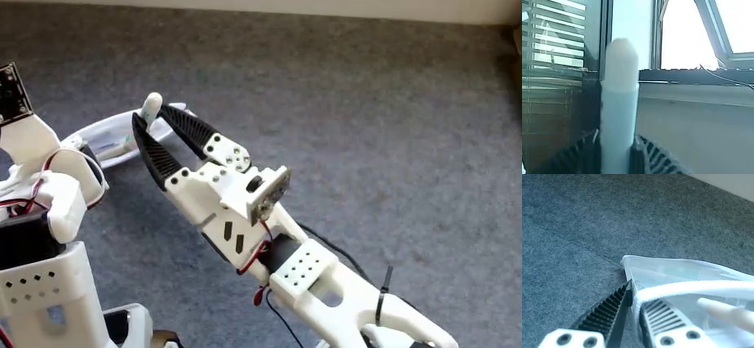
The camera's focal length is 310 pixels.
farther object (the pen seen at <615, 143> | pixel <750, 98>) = Pixel <750, 98>
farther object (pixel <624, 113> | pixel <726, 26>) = Pixel <726, 26>
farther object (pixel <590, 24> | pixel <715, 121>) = Pixel <590, 24>
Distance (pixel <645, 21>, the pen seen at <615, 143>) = 695mm
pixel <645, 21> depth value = 789mm
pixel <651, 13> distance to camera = 798mm
